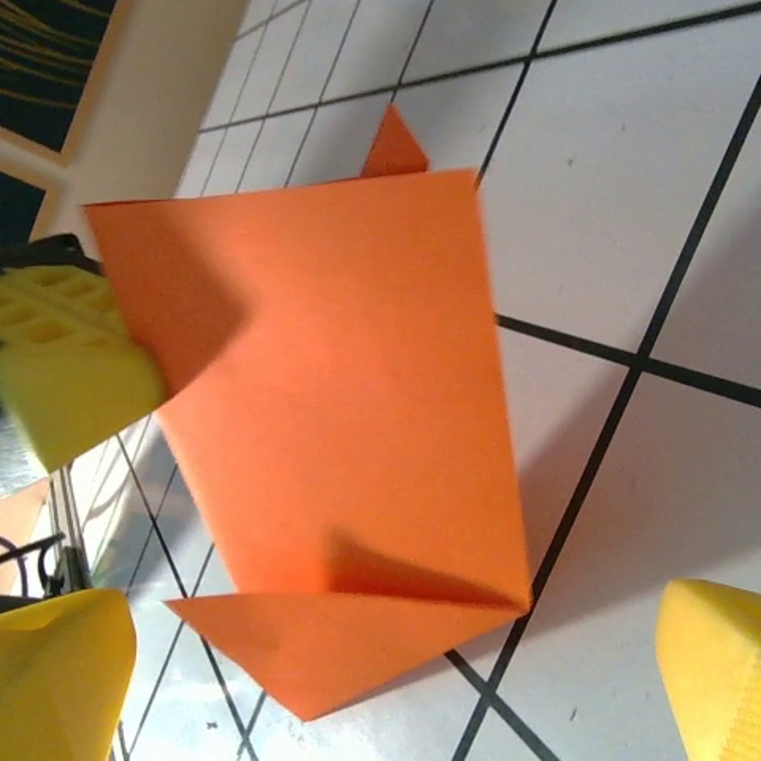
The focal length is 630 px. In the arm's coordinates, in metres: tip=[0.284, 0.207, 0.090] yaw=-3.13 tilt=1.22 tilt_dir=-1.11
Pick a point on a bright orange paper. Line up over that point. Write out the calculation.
Bright orange paper: pixel (336, 420)
Going straight down, the gripper lands at: (673, 661)
Error right in the image: about -0.022 m
Error up in the image: about 0.043 m
Image right, in the arm's axes = (cos(yaw), sin(yaw)) = (cos(-3.13), sin(-3.13)) = (-1.000, -0.012)
Image up, in the arm's axes = (-sin(yaw), cos(yaw)) = (0.012, -1.000)
Move = error right * image right + error up * image up = -0.022 * (-1.000, -0.012) + 0.043 * (0.012, -1.000) = (0.023, -0.043) m
Target = tip + move = (0.284, 0.207) + (0.023, -0.043) = (0.307, 0.164) m
Distance to move = sqrt(0.023^2 + (-0.043)^2) = 0.049 m
Lined up already (within 0.02 m)? 0.049 >= 0.02, so no
